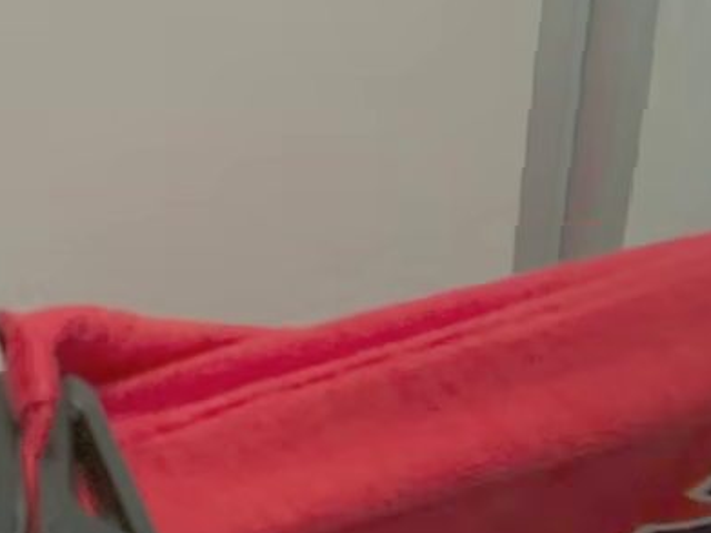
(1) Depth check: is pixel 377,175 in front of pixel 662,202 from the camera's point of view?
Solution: yep
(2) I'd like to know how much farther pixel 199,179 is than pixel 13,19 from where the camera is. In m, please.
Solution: It's 0.059 metres farther away.
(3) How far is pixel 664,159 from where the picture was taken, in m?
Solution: It's about 0.569 metres away.
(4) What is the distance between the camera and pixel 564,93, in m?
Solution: Estimated at 0.531 metres.
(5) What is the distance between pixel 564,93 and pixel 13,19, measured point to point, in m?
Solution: ~0.290 metres
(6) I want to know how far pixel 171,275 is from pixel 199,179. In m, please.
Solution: roughly 0.051 metres
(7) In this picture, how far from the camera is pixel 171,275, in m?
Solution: Looks like 0.456 metres.
